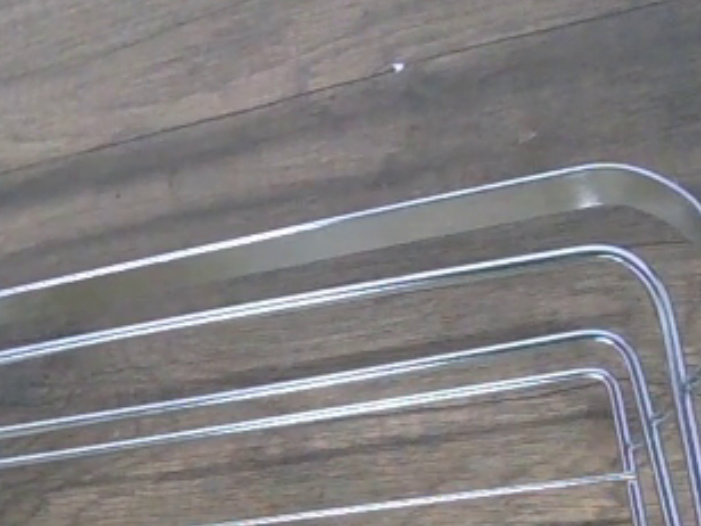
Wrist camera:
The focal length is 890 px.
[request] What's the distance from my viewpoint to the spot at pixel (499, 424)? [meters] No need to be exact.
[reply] About 0.26 m.
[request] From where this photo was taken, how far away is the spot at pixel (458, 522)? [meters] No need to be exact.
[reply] About 0.25 m.
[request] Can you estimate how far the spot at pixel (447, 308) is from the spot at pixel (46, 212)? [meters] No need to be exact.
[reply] About 0.16 m.
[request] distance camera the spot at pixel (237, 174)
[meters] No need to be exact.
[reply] About 0.32 m.
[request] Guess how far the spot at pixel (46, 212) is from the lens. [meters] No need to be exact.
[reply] About 0.34 m.
